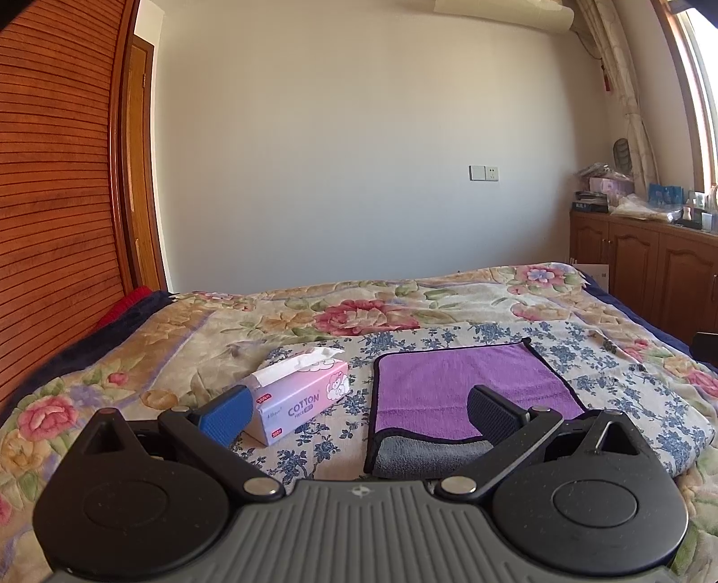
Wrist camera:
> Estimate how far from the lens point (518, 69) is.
The depth is 57.6 in.
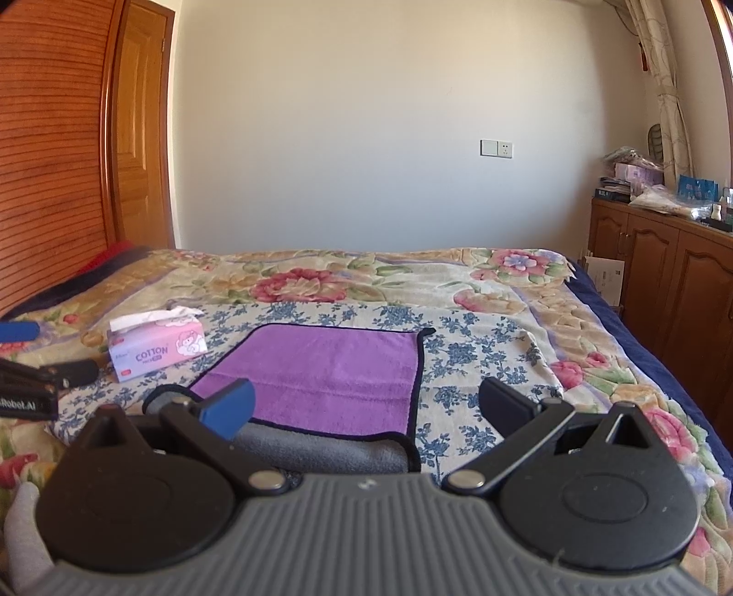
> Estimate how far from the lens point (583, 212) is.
The depth is 62.3 in.
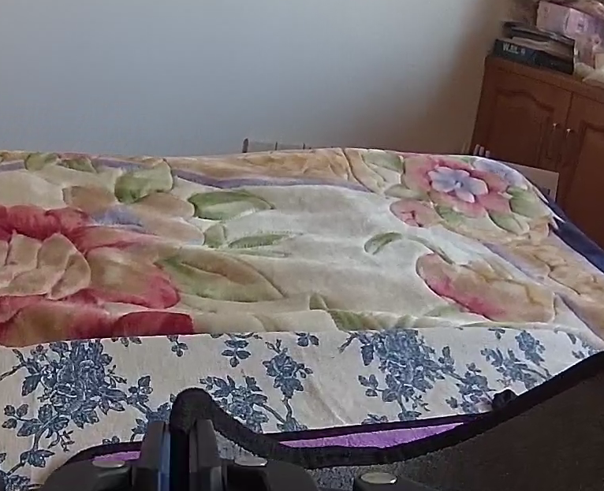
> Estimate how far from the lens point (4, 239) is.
The depth is 20.7 in.
